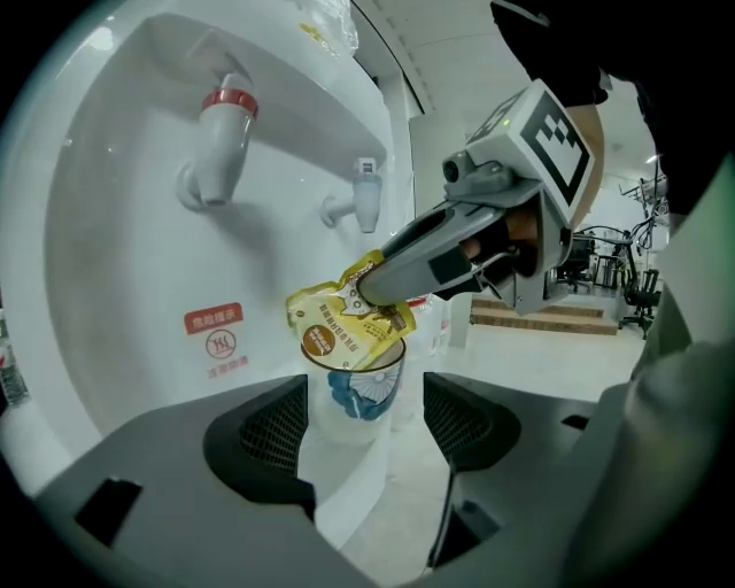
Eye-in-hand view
Measure how much further back pixel column 335, row 223 is relative to pixel column 222, row 314. Give it in centimetres. Round it. Reply in plain English. About 8 centimetres.
Please report the distance between the lens and pixel column 327, row 252. Give it in centimetres. Round it. Reply in plain English. Its depth is about 17 centimetres.
Which is further off, pixel column 213, row 314 or pixel column 320, row 171? Reply in plain English. That would be pixel column 320, row 171.
Guess how far pixel column 221, row 311 is from the lens. Give it in centimetres. Round it. Reply in plain English. Somewhere near 9 centimetres.
